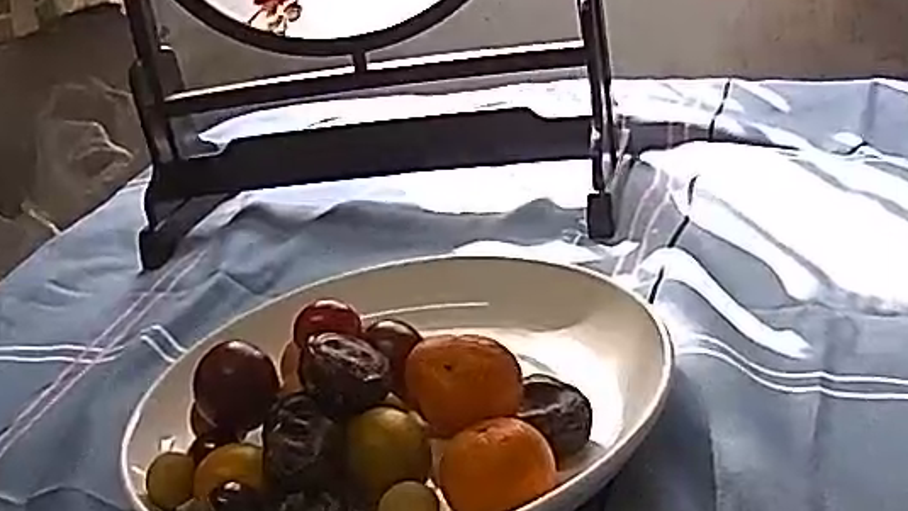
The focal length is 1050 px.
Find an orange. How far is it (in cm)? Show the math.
Location: (496, 462)
Edges: (442, 492), (547, 441)
Span in pixels = sqrt((547 - 442)**2 + (492 - 441)**2) = 117 px
Physical span ~ 4.5 cm
Distance = focal length * physical span / span in pixels = 1050 * 4.5 / 117 = 40.4 cm
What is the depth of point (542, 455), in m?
0.404
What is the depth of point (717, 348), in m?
0.503
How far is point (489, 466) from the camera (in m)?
0.398
